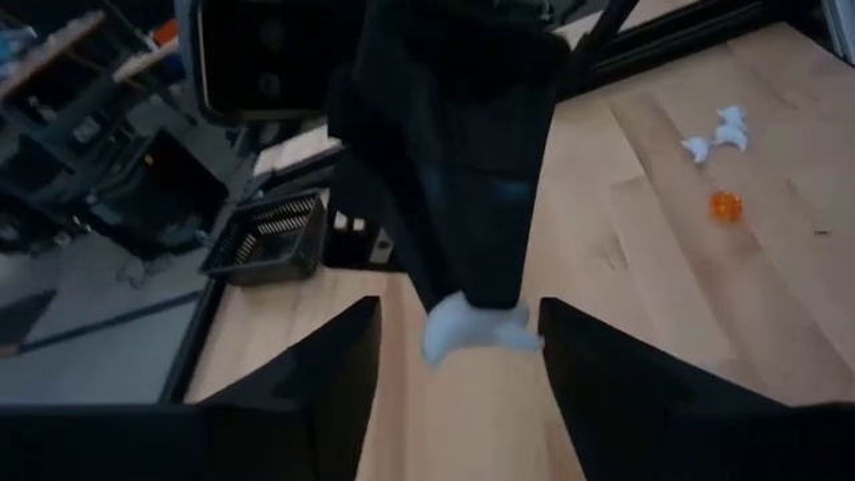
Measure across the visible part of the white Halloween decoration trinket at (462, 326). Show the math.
Physical span: about 2.4 cm
Endpoints: (425, 331), (529, 318)
Apparent span = sqrt((529 - 425)^2 + (331 - 318)^2) = 105 px
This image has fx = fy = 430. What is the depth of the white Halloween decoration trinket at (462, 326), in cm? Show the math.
Distance = focal length * physical span / apparent span = 430 * 2.4 / 105 = 9.8 cm
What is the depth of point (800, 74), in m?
0.412
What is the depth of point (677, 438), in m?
0.058
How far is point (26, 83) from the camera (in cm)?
296.3
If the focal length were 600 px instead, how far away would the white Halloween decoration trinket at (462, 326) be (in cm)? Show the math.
Distance = focal length * physical span / apparent span = 600 * 2.4 / 105 = 13.7 cm
